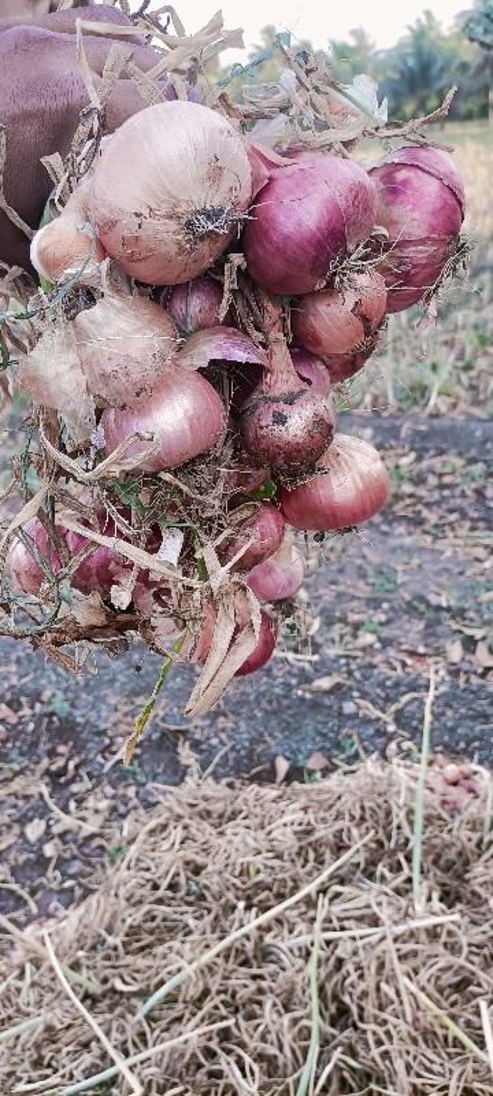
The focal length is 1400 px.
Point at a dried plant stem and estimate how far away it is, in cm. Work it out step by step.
Position in the image: (421, 800)
Opposite edges: (418, 913), (432, 663)
Size in the image = sqrt((432 - 418)^2 + (913 - 663)^2) = 250 px
Real size: about 17.7 cm
Distance from the camera = focal length * real size / size in the image = 1400 * 17.7 / 250 = 99.1 cm
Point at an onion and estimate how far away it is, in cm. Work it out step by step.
Position in the image: (170, 192)
Opposite edges: (141, 280), (199, 104)
Size in the image = sqrt((199 - 141)^2 + (280 - 104)^2) = 185 px
Real size: about 7.1 cm
Distance from the camera = focal length * real size / size in the image = 1400 * 7.1 / 185 = 53.7 cm
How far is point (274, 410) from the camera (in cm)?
57.5
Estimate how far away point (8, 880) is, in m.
1.235
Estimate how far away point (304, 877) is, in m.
1.100
